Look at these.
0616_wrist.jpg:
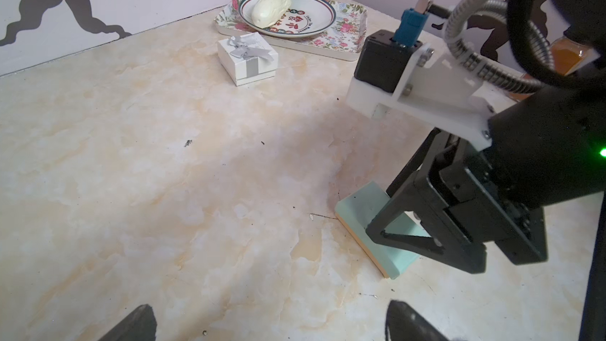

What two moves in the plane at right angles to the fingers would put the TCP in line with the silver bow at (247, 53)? Shift it 33 mm to the left and 85 mm up.
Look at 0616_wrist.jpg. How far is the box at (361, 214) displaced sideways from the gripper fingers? About 92 mm to the right, I think.
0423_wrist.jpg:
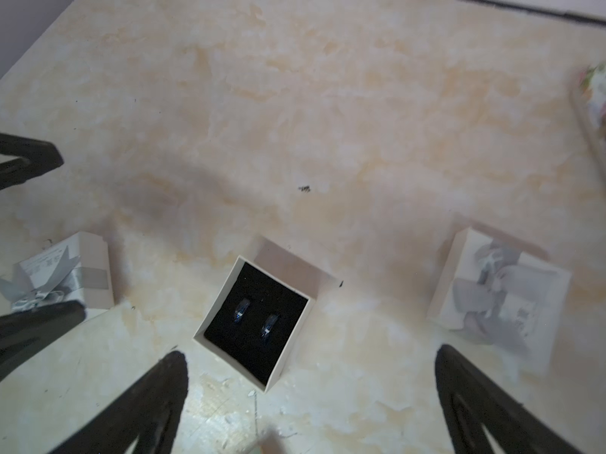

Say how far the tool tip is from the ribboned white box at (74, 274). Around 258 mm, I'd say.
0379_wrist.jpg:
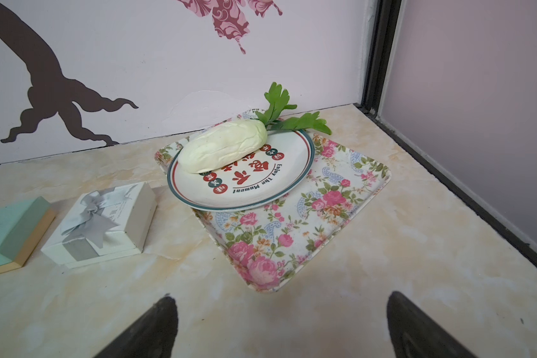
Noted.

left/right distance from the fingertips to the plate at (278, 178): Best guess: 6 mm to the left.
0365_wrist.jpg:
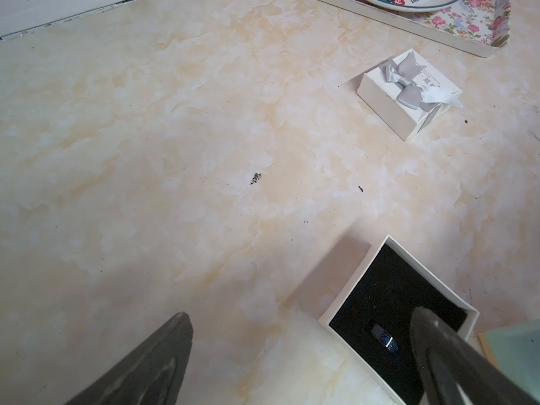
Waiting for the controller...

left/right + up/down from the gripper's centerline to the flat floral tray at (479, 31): Move 251 mm to the right and 135 mm up to align with the flat floral tray at (479, 31).
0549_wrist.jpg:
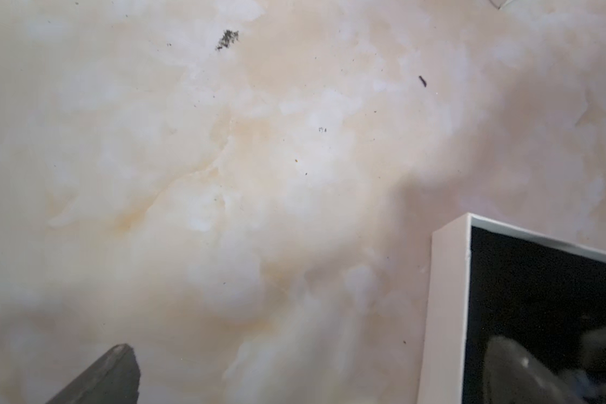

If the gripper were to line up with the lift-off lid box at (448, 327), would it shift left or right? Right, no doubt.
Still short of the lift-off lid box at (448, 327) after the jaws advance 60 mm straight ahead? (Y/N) N.
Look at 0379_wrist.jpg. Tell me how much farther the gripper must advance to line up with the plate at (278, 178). 201 mm or so.
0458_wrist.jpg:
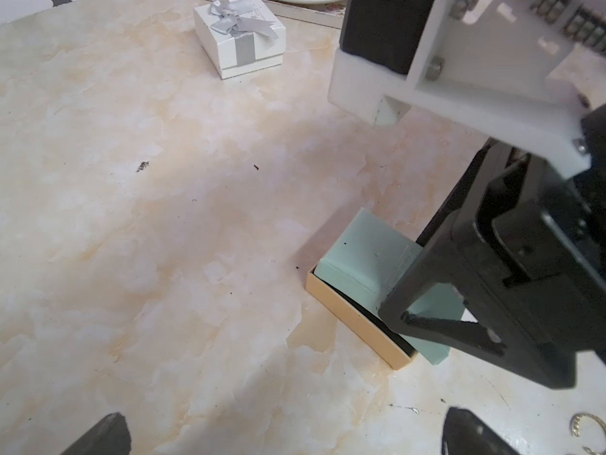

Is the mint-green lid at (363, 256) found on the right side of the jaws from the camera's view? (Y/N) Y.
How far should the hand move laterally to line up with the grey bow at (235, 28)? 48 mm to the left or so.
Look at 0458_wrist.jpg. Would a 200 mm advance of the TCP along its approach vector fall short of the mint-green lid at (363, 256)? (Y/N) N.
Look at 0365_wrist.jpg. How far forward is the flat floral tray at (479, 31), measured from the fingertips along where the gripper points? 317 mm.
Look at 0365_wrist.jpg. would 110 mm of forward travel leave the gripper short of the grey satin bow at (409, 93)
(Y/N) Y.
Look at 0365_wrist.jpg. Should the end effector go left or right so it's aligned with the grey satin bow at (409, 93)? From what I can see, right.
